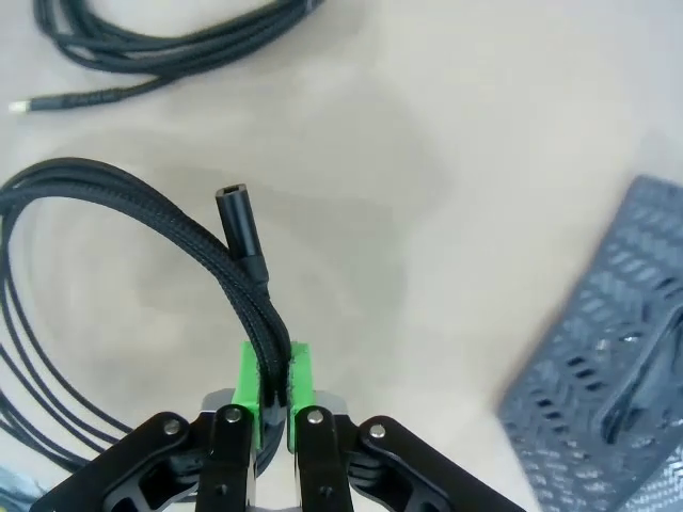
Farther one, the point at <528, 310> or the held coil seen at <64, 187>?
The point at <528, 310>
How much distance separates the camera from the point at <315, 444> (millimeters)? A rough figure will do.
88 millimetres
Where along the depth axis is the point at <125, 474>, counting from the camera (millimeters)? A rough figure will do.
74 millimetres
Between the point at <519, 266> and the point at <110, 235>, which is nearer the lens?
The point at <110, 235>
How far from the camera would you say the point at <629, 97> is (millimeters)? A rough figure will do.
171 millimetres
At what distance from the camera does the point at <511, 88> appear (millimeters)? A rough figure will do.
163 millimetres
